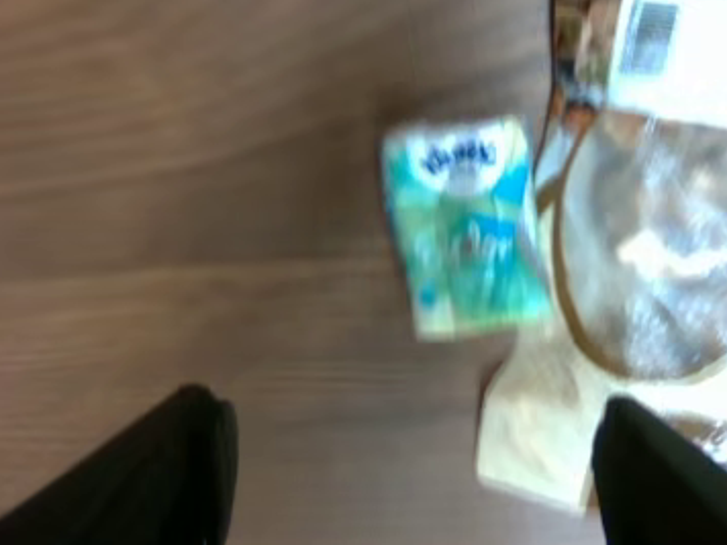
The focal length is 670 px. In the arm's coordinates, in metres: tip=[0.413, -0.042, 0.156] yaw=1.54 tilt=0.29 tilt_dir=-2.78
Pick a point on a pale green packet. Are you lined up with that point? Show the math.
Pale green packet: pixel (458, 188)
Going straight down, the gripper lands at: (450, 214)
Offset right in the image: about 0.002 m
Offset up in the image: about 0.009 m
Image right, in the arm's axes = (cos(yaw), sin(yaw)) = (cos(1.54), sin(1.54)) = (0.031, 1.000)
Image up, in the arm's axes = (-sin(yaw), cos(yaw)) = (-1.000, 0.031)
Move = offset right * image right + offset up * image up = 0.002 * (0.031, 1.000) + 0.009 * (-1.000, 0.031) = (-0.009, 0.002) m
Goal = tip + move = (0.413, -0.042) + (-0.009, 0.002) = (0.404, -0.040) m
Length of the move = sqrt((-0.009)^2 + 0.002^2) = 0.009 m
Lined up (within 0.02 m)? 0.009 < 0.02, so yes
